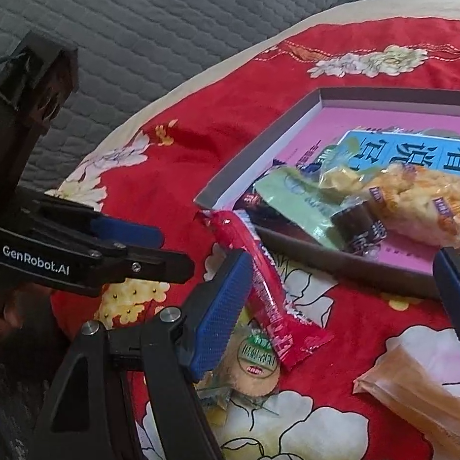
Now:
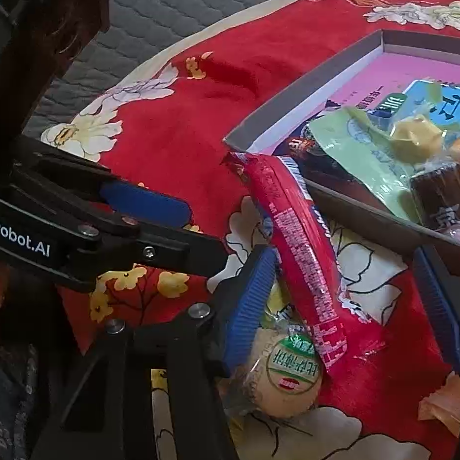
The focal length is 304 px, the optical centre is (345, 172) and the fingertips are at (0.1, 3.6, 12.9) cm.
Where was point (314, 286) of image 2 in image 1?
[264, 298]
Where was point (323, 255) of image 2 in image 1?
[270, 277]
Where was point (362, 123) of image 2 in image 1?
[296, 178]
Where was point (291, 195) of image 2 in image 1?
[244, 238]
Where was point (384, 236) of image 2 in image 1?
[318, 262]
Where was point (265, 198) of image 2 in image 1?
[226, 241]
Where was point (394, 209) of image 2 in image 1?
[322, 241]
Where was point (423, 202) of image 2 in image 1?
[342, 234]
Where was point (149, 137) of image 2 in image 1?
[132, 200]
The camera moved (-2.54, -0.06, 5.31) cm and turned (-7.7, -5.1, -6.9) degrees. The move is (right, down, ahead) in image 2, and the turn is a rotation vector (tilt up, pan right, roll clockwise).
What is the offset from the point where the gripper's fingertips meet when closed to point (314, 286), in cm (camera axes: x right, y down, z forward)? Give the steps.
Match in image 1: (264, 298)
Lens distortion: too large to triangulate
Depth ≈ 11.2 cm
Right of the camera ≈ -1.2 cm
Down from the camera ≈ 4.4 cm
Offset = (right, down, depth) − fingertips = (-1.2, 4.4, 11.2) − (0.1, 3.6, 12.9) = (-1.3, 0.8, -1.7) cm
Between the fingers? yes
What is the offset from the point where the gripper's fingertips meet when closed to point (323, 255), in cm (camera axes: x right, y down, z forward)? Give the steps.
Match in image 1: (270, 277)
Lens distortion: too large to triangulate
Depth ≈ 11.8 cm
Right of the camera = (x − centre x) × depth ÷ focal length = (323 − 345) × 11.8 ÷ 304 = -0.9 cm
Down from the camera = (y − centre y) × depth ÷ focal length = (255 − 172) × 11.8 ÷ 304 = 3.2 cm
Offset = (right, down, depth) − fingertips = (-0.9, 3.2, 11.8) − (0.1, 3.6, 12.9) = (-1.0, -0.4, -1.1) cm
Between the fingers? yes
